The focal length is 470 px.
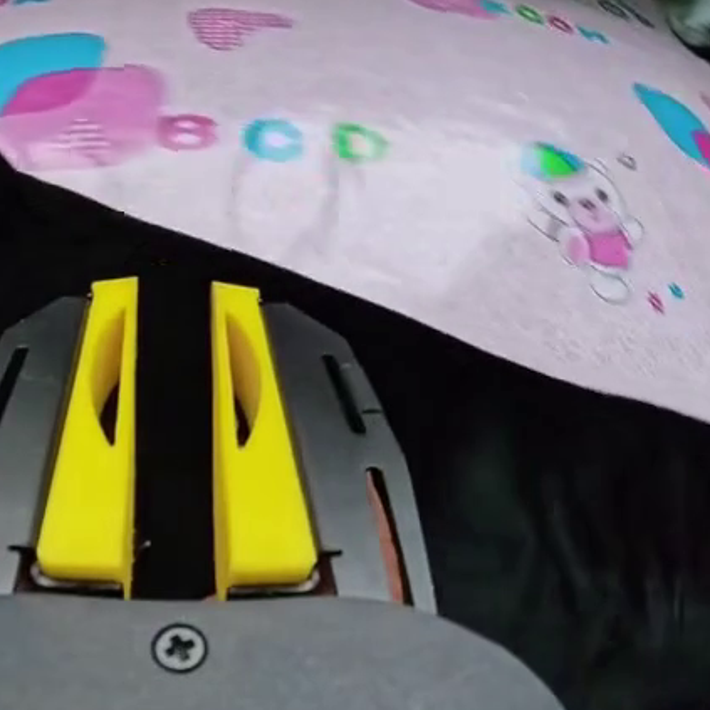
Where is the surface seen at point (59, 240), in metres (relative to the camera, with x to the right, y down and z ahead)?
(-0.182, -0.070, 0.249)

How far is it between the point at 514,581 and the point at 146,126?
0.396 metres

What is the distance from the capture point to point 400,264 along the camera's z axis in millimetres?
331

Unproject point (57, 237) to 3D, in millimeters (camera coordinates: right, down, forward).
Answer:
(-184, -72, 250)

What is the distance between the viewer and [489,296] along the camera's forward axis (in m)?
0.341

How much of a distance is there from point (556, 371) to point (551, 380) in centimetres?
6.9

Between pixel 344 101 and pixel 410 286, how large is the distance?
197mm

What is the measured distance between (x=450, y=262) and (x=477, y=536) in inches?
7.41

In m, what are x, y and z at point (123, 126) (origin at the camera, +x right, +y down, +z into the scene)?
(-0.179, -0.185, 0.320)

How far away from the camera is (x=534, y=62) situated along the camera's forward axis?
1.725 ft

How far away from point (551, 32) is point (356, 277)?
0.577m

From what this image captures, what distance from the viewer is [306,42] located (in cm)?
42.9

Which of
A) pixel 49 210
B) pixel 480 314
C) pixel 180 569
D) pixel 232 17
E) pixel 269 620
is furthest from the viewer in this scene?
pixel 232 17

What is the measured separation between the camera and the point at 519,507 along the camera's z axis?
0.797ft

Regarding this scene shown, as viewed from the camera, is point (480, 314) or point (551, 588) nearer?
point (551, 588)

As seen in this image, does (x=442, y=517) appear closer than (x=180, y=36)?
Yes

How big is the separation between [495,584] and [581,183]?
1.199 feet

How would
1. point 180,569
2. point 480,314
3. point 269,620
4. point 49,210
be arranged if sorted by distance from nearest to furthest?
point 269,620
point 180,569
point 49,210
point 480,314

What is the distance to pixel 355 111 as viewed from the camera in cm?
39.3

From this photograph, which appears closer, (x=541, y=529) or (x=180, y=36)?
(x=541, y=529)

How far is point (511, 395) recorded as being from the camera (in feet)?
0.854

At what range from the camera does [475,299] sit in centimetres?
33.6

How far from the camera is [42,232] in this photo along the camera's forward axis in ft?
0.813
